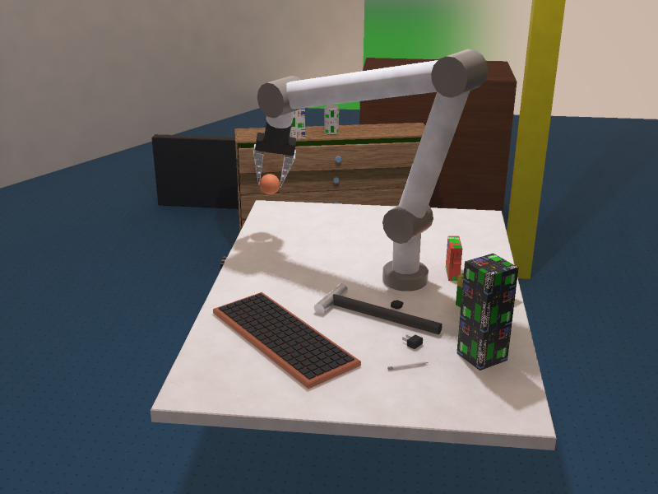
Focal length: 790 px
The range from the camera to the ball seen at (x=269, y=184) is 2.0 metres.
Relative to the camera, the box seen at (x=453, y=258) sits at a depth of 1.9 metres.
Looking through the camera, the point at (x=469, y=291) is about 1.5 metres away.
